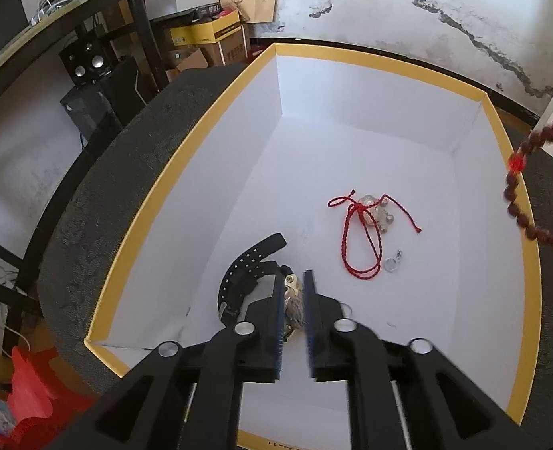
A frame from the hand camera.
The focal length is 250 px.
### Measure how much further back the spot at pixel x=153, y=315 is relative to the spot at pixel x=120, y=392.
The camera's distance to the spot at pixel x=153, y=315 is greater than its distance to the spot at pixel x=120, y=392 by 10.3 cm.

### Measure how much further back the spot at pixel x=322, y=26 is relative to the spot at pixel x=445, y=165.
The camera's distance to the spot at pixel x=322, y=26 is greater than its distance to the spot at pixel x=445, y=165 by 84.8 cm.

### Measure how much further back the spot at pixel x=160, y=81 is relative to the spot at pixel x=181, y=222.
The camera's distance to the spot at pixel x=160, y=81 is greater than its distance to the spot at pixel x=181, y=222 by 55.7 cm.

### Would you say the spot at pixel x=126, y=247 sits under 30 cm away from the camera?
yes

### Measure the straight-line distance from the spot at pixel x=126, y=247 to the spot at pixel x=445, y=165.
The Euclidean distance from the spot at pixel x=126, y=247 to the spot at pixel x=445, y=165 measures 32.5 cm.

